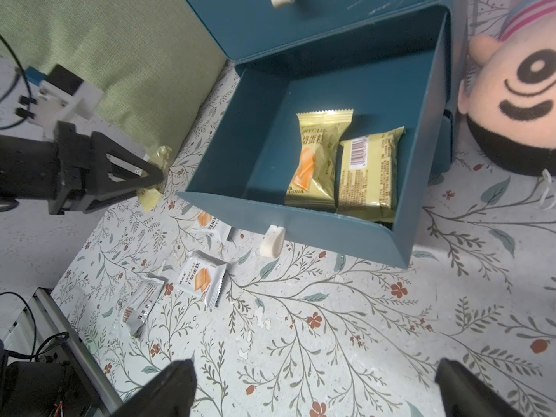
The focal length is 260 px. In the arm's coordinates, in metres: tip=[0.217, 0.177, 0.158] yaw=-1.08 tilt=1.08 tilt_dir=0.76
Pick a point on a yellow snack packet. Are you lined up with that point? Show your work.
Yellow snack packet: at (368, 152)
Spot straight below the gripper: (399, 390)
Error right in the picture ≈ 0.018 m (as if seen from straight overhead; perspective puts the point's pixel left of the landing spot)
Error up in the picture ≈ 0.154 m
Picture right, in the arm's axes = (cos(yaw), sin(yaw)) = (cos(-1.08), sin(-1.08)) = (0.471, -0.882)
Picture up, in the arm's axes = (-sin(yaw), cos(yaw)) = (0.882, 0.471)
Move = error right · picture right + error up · picture up = 0.018 · (0.471, -0.882) + 0.154 · (0.882, 0.471) = (0.144, 0.057) m
New position = tip + move = (0.217, 0.177) + (0.144, 0.057) = (0.361, 0.234) m
Length of the move = √(0.144² + 0.057²) = 0.155 m
Lined up (within 0.02 m)? 0.155 ≥ 0.02, so no
